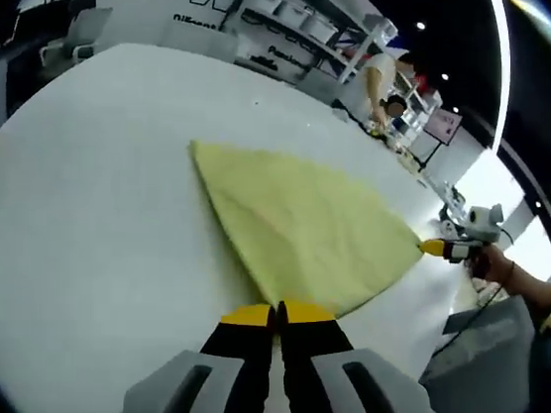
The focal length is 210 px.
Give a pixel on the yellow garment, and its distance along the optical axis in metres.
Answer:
(299, 233), 0.196 metres

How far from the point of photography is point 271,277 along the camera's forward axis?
0.477ft

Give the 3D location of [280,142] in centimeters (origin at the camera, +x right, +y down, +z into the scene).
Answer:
(0.9, -11.1, 35.1)

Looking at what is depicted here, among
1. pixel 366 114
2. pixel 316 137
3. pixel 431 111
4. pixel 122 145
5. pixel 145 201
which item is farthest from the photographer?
pixel 431 111

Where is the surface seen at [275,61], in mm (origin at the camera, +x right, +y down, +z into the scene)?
(-2, -1938, 2337)

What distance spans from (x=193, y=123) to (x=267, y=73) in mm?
2033

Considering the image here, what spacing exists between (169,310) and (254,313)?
0.05 m

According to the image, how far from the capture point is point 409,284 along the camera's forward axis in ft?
0.79

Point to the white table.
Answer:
[80, 188]

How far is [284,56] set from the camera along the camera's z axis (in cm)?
231.6

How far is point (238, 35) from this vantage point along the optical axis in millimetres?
1612

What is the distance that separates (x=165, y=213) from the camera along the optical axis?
14.6cm

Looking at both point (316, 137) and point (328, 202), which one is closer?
point (328, 202)

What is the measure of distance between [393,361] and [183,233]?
22.4 centimetres

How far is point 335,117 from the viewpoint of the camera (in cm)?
95.7

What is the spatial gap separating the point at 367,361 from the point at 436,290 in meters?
0.36

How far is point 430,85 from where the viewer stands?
132.55 inches

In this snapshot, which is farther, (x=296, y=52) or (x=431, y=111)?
(x=431, y=111)

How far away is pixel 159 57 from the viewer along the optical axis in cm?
46.2
